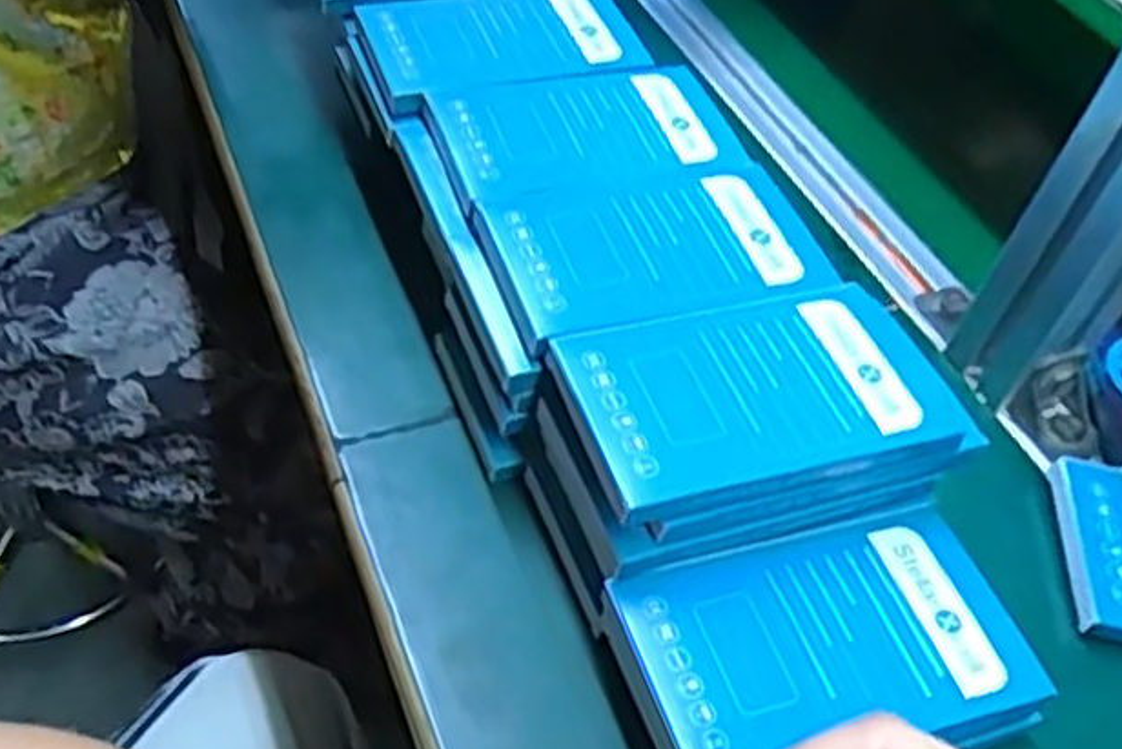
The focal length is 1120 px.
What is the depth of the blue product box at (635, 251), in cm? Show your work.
Edges: (499, 284), (795, 211)
Physical span ≈ 12.7 cm
Span in the image = √((795 − 499)² + (284 − 211)²) = 305 px
Depth = focal length × physical span ÷ span in the image = 1120 × 12.7 ÷ 305 = 46.6 cm
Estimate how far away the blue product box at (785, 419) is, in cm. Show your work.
Edges: (587, 456), (950, 386)
Physical span ≈ 13.8 cm
Span in the image = √((950 − 587)² + (456 − 386)²) = 370 px
Depth = focal length × physical span ÷ span in the image = 1120 × 13.8 ÷ 370 = 41.8 cm
